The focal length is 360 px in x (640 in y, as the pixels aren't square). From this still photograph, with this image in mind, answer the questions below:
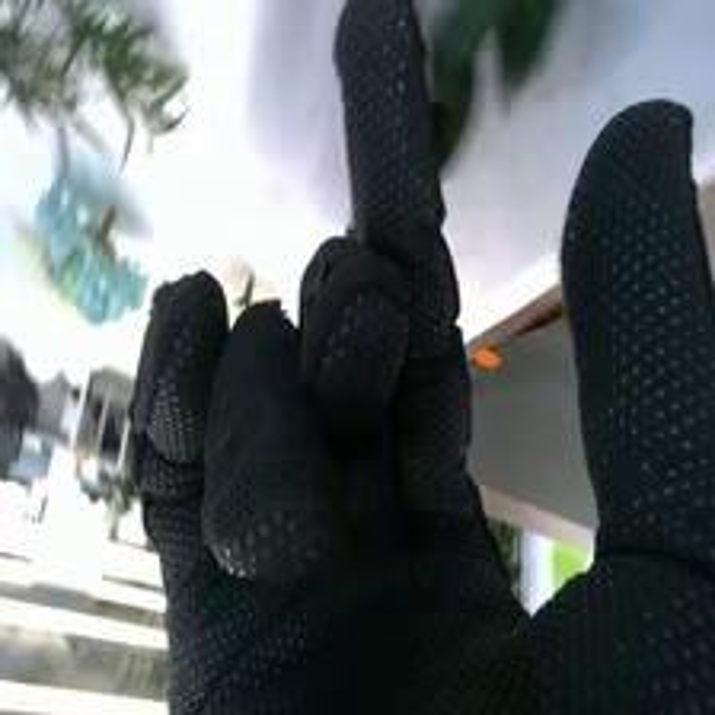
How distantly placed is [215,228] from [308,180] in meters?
0.057

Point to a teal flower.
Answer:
[87, 247]

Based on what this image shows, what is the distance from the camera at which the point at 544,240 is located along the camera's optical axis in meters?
0.146

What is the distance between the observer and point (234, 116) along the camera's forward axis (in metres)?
0.128

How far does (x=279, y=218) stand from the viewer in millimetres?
162

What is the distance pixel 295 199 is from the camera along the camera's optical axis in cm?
15.3

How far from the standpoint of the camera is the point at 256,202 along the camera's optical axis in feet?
0.516

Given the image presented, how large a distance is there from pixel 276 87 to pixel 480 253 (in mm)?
92

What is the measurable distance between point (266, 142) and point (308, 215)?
1.12 inches

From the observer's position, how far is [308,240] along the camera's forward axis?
0.556 feet

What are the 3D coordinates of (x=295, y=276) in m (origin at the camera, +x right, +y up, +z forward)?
(-0.035, 0.023, 0.191)

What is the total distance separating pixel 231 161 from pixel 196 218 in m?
0.040

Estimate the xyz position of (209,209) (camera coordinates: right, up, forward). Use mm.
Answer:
(-70, 38, 165)

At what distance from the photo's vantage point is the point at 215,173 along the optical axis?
0.489 ft

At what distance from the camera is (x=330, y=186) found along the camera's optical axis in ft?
0.475
